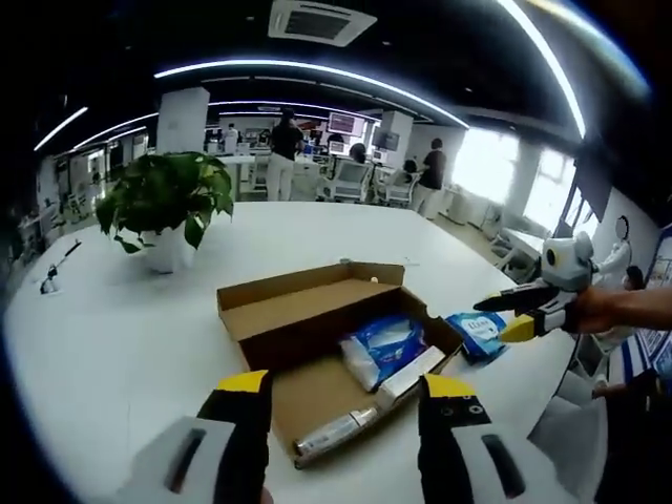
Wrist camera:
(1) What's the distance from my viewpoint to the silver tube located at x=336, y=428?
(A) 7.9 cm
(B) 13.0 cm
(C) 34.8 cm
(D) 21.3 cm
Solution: D
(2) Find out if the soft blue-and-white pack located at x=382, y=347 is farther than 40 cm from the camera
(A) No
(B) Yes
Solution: A
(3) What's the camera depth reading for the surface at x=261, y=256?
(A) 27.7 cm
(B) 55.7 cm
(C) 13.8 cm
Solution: B
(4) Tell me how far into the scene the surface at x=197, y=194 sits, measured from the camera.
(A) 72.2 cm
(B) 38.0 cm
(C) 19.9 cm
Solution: B
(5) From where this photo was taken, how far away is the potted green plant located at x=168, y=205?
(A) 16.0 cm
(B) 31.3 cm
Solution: B
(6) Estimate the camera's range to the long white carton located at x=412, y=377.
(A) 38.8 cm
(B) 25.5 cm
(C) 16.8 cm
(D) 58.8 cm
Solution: B
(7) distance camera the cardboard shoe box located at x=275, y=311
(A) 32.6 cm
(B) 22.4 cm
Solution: A
